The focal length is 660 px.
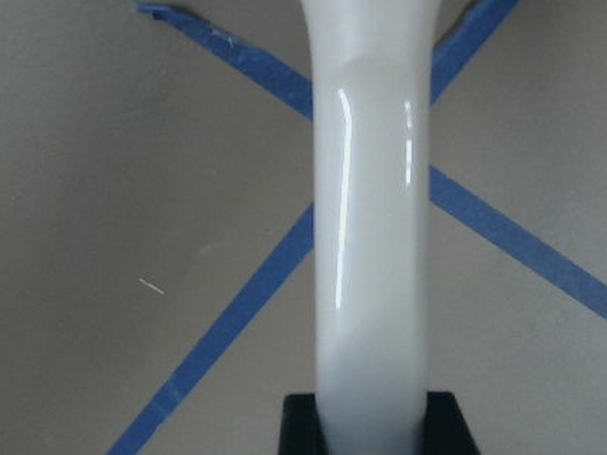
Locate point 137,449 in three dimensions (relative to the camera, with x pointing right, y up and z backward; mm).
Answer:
(-68, -91, -279)

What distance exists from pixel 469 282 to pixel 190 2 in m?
0.12

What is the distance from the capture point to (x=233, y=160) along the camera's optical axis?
0.675 ft

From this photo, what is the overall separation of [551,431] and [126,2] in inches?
8.21

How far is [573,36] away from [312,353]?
0.449ft

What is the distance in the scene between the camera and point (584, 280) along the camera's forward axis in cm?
21.3

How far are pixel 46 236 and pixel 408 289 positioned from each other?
145mm

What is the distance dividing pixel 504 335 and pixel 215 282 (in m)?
0.10

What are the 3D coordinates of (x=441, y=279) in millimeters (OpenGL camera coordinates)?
(45, -17, -219)

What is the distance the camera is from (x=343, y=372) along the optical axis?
0.445ft

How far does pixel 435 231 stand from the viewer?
210 mm

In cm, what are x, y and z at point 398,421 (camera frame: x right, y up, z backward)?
(1.9, -3.9, -13.7)

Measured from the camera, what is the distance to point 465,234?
0.686ft

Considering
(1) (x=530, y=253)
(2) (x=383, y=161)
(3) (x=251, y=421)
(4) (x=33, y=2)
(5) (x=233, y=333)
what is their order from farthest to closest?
(3) (x=251, y=421), (5) (x=233, y=333), (1) (x=530, y=253), (4) (x=33, y=2), (2) (x=383, y=161)

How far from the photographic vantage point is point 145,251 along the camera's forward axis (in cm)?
22.8

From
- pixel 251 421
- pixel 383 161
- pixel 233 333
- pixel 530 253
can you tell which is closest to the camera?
pixel 383 161

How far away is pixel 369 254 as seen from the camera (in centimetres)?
13.0

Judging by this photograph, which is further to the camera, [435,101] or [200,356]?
[200,356]

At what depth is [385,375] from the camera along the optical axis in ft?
0.44

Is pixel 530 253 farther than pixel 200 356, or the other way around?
pixel 200 356

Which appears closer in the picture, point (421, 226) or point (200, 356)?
point (421, 226)

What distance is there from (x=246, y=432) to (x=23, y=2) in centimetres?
17.4

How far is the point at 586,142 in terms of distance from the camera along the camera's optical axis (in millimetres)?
189
